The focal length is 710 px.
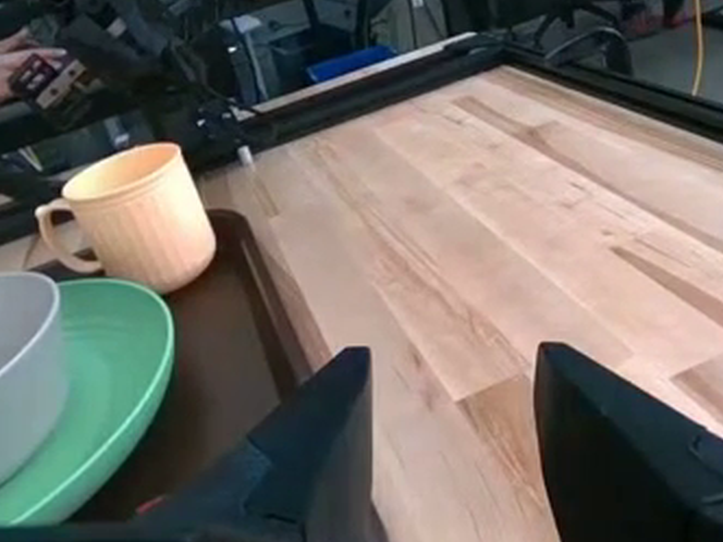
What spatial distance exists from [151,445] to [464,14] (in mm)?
2385

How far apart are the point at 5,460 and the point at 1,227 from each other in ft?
1.394

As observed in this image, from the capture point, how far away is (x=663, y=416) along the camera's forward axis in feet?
0.254

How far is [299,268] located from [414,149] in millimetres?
196

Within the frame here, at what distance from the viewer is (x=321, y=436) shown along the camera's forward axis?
0.242ft

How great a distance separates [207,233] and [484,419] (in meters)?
0.275

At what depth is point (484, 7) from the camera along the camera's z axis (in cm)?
243.7

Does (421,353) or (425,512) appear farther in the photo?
(421,353)

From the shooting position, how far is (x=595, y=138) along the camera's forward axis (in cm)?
55.8

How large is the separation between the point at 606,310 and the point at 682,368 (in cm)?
5.8

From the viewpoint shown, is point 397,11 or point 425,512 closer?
point 425,512

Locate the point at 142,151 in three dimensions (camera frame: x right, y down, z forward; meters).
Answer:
(-0.160, -0.088, 0.523)

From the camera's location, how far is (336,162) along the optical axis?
0.657 metres

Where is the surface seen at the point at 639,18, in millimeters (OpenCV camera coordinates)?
(1229, -1116, 3045)

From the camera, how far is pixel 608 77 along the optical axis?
0.630m

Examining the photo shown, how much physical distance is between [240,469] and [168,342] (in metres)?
0.323

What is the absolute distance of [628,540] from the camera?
0.071 m

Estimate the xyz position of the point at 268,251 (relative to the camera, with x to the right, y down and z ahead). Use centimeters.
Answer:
(-6.9, -1.5, 53.4)

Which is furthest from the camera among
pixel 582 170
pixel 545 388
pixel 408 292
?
pixel 582 170

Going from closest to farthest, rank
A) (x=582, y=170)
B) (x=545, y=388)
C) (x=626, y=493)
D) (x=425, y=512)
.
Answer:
(x=626, y=493)
(x=545, y=388)
(x=425, y=512)
(x=582, y=170)

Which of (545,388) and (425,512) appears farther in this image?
(425,512)

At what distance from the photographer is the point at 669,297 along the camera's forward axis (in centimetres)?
36.6

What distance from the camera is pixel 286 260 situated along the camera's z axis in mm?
514
